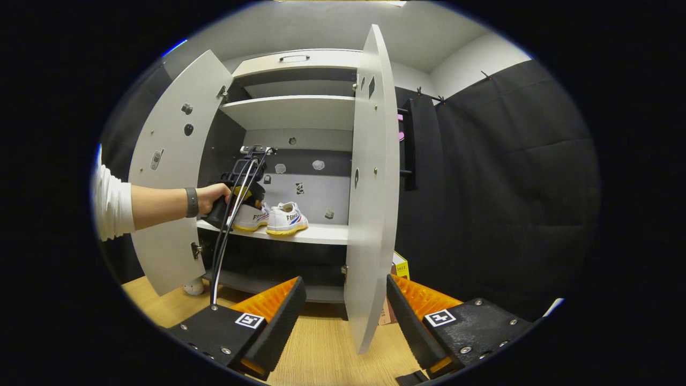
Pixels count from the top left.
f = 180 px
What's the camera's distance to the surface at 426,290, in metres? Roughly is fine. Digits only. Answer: 0.10
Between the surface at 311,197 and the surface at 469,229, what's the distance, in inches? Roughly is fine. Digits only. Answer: 32
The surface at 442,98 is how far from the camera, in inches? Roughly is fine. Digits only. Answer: 38
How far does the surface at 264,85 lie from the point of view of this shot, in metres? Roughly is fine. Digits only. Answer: 0.52
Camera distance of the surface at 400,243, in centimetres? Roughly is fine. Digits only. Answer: 85
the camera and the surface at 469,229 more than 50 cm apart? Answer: Yes.
